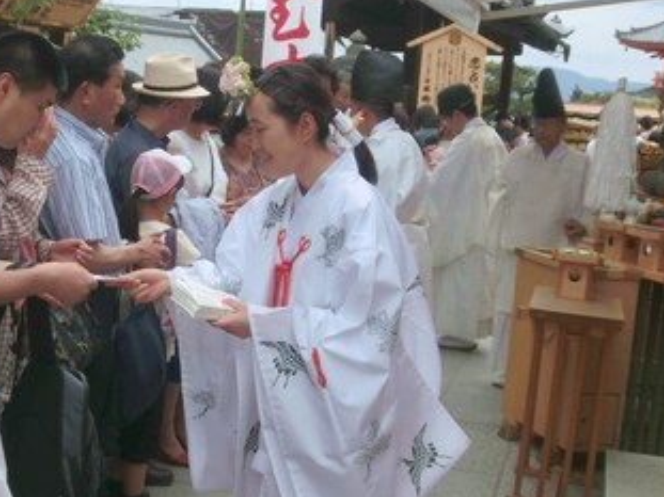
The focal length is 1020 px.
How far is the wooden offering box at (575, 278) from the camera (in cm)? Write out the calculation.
Opposite edges: (577, 248), (577, 301)
True size ≈ 27.4 cm
Apparent size = 301 - 248 = 53 px
Distance = focal length × true size / apparent size = 1020 × 27.4 / 53 = 527.3 cm
